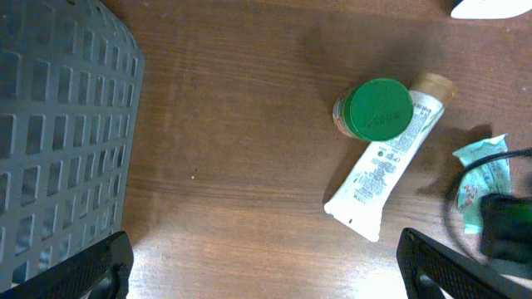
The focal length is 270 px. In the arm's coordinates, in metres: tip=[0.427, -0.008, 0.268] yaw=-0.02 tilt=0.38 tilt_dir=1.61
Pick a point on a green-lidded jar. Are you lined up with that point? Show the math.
Green-lidded jar: at (374, 108)
Going straight down, the gripper lands at: (271, 159)
Gap right in the picture ≈ 0.106 m
Gap up in the picture ≈ 0.063 m
Picture right, in the arm's axes = (cos(yaw), sin(yaw)) = (cos(-0.02), sin(-0.02)) = (1.000, -0.020)
Picture up, in the arm's axes = (-sin(yaw), cos(yaw)) = (0.020, 1.000)
Move = gap right × picture right + gap up × picture up = 0.106 × (1.000, -0.020) + 0.063 × (0.020, 1.000) = (0.107, 0.061) m
Goal = tip + move = (0.427, -0.008) + (0.107, 0.061) = (0.534, 0.053) m
Distance to move = √(0.107² + 0.061²) = 0.123 m
Lined up (within 0.02 m)? 0.123 ≥ 0.02, so no
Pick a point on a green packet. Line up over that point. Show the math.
Green packet: at (486, 179)
Going straight down, the gripper lands at: (271, 159)
Gap right in the picture ≈ 0.261 m
Gap up in the picture ≈ -0.017 m
Picture right, in the arm's axes = (cos(yaw), sin(yaw)) = (cos(-0.02), sin(-0.02)) = (1.000, -0.020)
Picture up, in the arm's axes = (-sin(yaw), cos(yaw)) = (0.020, 1.000)
Move = gap right × picture right + gap up × picture up = 0.261 × (1.000, -0.020) + (-0.017) × (0.020, 1.000) = (0.261, -0.022) m
Goal = tip + move = (0.427, -0.008) + (0.261, -0.022) = (0.688, -0.030) m
Distance to move = √(0.261² + (-0.022)²) = 0.262 m
Lined up already (within 0.02 m)? 0.262 ≥ 0.02, so no
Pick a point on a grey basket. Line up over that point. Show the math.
Grey basket: at (72, 58)
Going straight down, the gripper lands at: (271, 159)
Gap right in the picture ≈ -0.150 m
Gap up in the picture ≈ 0.093 m
Picture right, in the arm's axes = (cos(yaw), sin(yaw)) = (cos(-0.02), sin(-0.02)) = (1.000, -0.020)
Picture up, in the arm's axes = (-sin(yaw), cos(yaw)) = (0.020, 1.000)
Move = gap right × picture right + gap up × picture up = -0.150 × (1.000, -0.020) + 0.093 × (0.020, 1.000) = (-0.148, 0.096) m
Goal = tip + move = (0.427, -0.008) + (-0.148, 0.096) = (0.279, 0.088) m
Distance to move = √((-0.148)² + 0.096²) = 0.176 m
Lined up already (within 0.02 m)? 0.176 ≥ 0.02, so no
